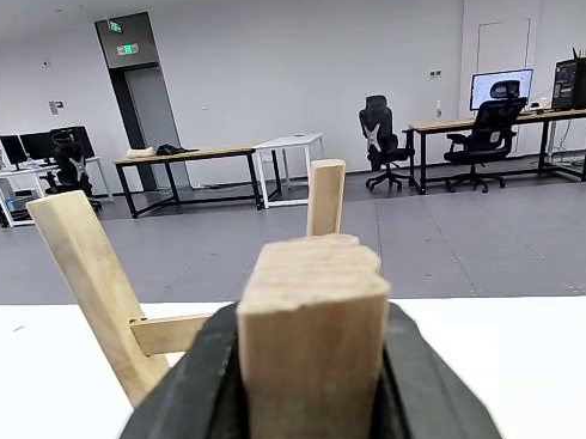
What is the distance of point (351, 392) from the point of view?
6.2cm

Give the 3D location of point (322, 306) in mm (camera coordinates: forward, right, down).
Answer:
(60, 5, 15)

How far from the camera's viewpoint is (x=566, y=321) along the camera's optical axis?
34.5 cm

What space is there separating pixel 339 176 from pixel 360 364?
5.91 inches

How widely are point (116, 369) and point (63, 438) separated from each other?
0.651 ft

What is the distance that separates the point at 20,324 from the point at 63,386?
19.1cm

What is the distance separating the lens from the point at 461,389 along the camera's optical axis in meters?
0.056

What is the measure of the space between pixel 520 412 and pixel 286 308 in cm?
30.4

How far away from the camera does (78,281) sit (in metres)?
0.181

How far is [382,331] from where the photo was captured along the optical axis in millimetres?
61

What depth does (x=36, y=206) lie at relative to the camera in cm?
17.0

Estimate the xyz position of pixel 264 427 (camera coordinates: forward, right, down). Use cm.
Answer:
(6.4, -0.5, 3.9)

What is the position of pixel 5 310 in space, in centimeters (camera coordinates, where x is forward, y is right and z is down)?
(56.2, -42.6, 13.7)

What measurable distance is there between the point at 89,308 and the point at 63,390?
0.871ft

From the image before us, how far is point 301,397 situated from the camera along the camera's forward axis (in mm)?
63

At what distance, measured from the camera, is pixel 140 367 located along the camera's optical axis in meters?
0.194

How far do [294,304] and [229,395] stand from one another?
2.0cm

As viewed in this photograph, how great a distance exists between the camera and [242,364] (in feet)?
0.209
